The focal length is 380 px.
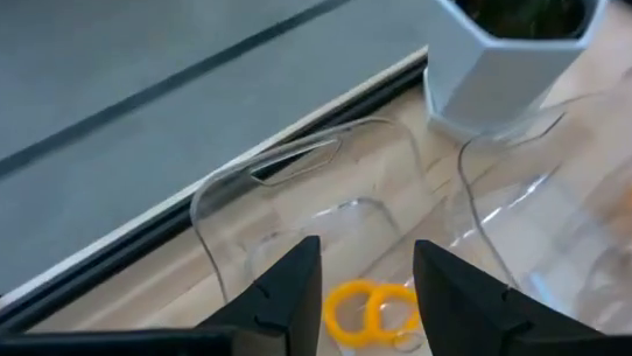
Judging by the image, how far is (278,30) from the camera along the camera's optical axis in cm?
190.5

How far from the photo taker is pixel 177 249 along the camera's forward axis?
1.179 ft

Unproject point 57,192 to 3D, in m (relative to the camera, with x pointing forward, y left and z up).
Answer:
(1.466, 0.971, -0.054)

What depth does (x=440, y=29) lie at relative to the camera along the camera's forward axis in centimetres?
33.9

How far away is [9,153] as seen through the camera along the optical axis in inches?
61.60

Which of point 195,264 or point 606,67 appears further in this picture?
point 606,67

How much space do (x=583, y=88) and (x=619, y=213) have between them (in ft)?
0.553

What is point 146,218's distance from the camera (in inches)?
14.41

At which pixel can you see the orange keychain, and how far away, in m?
(369, 312), 0.309 m

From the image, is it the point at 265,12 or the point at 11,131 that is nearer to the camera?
the point at 11,131

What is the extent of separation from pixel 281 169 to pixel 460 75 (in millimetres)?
196

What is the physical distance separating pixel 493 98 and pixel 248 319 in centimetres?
34.0

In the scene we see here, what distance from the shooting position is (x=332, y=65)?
1758mm

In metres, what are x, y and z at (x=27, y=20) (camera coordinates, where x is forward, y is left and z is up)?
(1.911, 1.389, 0.758)

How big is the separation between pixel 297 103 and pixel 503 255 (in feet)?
4.573

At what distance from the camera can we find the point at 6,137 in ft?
5.268

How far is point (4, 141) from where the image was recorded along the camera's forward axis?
159.6cm

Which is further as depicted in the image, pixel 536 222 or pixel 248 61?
pixel 248 61
